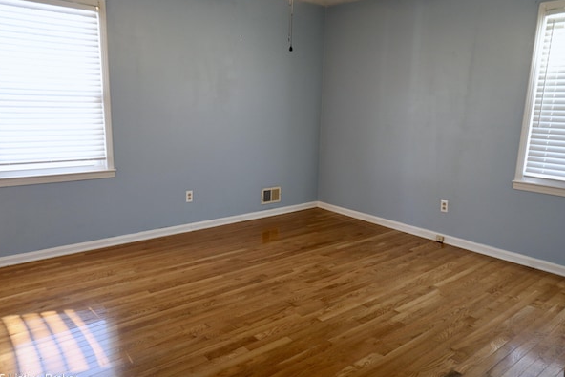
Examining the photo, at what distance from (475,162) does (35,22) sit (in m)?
4.13

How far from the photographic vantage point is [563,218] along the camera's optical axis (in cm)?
350

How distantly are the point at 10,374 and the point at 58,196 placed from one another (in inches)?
74.0

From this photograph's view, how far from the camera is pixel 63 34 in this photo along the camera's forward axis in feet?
11.4

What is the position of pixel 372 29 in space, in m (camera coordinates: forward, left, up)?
(4.79, -1.05, 1.86)

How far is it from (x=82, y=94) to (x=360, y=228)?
3218 millimetres

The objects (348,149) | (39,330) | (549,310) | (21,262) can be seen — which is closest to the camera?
(39,330)

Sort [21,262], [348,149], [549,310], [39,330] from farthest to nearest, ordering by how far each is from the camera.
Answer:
[348,149] → [21,262] → [549,310] → [39,330]

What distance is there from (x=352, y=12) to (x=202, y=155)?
251 centimetres

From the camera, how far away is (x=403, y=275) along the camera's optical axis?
137 inches

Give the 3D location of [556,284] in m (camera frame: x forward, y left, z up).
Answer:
(3.35, -2.23, -0.79)

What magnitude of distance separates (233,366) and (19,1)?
3.23m

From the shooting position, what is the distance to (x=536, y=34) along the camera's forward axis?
3.51m

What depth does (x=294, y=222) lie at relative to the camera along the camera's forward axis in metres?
4.97

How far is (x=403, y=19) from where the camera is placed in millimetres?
4482

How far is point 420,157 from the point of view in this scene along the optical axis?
451cm

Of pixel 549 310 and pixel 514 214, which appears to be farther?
pixel 514 214

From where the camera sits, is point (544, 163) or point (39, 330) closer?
point (39, 330)

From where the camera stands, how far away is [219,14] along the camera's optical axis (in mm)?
4347

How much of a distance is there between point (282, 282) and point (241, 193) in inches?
72.8

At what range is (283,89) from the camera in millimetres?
5082

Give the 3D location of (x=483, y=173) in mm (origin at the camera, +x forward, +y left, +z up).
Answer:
(3986, -1947, 148)

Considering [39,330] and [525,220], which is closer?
[39,330]
